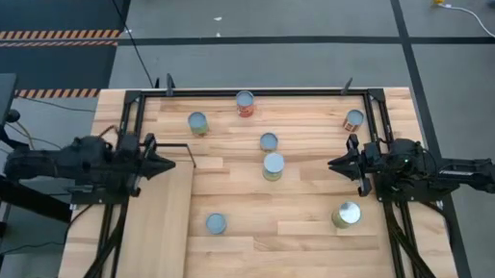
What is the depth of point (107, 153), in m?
0.74
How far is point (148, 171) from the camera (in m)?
0.78
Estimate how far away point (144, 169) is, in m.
0.76
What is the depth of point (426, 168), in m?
0.84
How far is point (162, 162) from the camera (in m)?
0.80
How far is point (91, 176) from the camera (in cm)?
90.3
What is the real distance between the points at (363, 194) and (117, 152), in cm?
65.9
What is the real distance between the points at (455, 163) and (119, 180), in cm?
97.2
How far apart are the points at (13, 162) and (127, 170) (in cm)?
31.1
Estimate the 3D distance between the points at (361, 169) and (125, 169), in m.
0.63
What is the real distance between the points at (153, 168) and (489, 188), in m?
0.94
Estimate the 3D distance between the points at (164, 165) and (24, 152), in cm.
37.9
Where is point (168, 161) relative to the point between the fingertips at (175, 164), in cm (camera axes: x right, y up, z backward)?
-1.9, 1.0, 0.2
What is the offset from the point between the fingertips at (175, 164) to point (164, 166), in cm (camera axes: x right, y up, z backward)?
-2.6, -0.4, 1.3
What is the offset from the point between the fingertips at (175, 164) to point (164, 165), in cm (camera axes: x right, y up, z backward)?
-2.6, -0.1, 1.5
